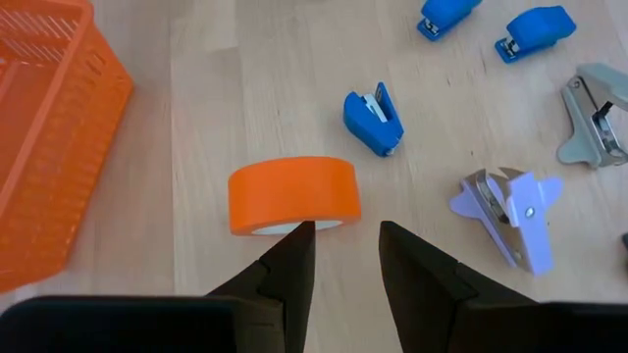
<question>Measuring how far the orange tape roll located at column 293, row 196 is from the lilac staple remover located at column 513, row 208, with the tape's end hooked on the lilac staple remover located at column 513, row 208, which way does the tape run across the photo: left or right?
(1) right (2) left</question>
<answer>2</answer>
<question>If the lilac staple remover located at column 513, row 208 tows the orange tape roll located at column 293, row 196 behind it, which way is the pair heading in the image, left or right?
(1) right (2) left</question>
<answer>1</answer>
